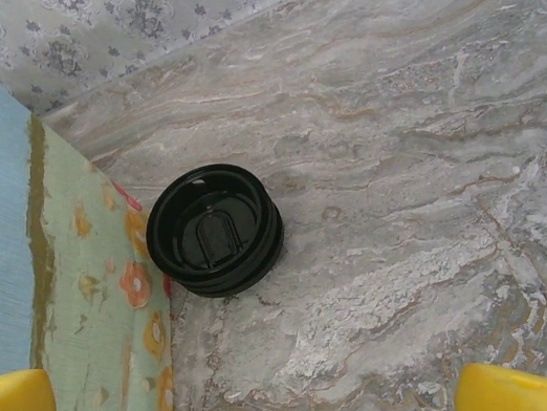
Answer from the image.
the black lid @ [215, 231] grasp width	9.6 centimetres
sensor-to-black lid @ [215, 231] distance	29.3 centimetres
